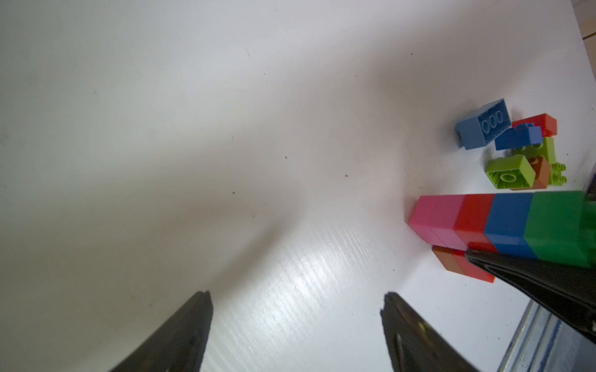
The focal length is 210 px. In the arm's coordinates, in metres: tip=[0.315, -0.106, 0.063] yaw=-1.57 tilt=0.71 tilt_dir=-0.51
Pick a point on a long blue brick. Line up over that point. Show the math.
Long blue brick: pixel (484, 125)
Spot straight below the gripper: (268, 273)
Offset right in the picture: about 0.227 m
Offset up in the picture: about 0.125 m
Picture right, in the arm's axes = (cos(yaw), sin(yaw)) = (cos(-1.57), sin(-1.57)) = (0.001, -1.000)
Picture up, in the arm's axes = (-sin(yaw), cos(yaw)) = (1.000, 0.001)
Move = offset right * picture right + offset up * picture up = 0.227 * (0.001, -1.000) + 0.125 * (1.000, 0.001) = (0.125, -0.227) m
Target = tip + move = (0.315, -0.106) + (0.125, -0.227) = (0.440, -0.333) m
Length of the move = sqrt(0.125^2 + (-0.227)^2) = 0.259 m
Lined up before moving (within 0.02 m)? 0.259 >= 0.02, so no
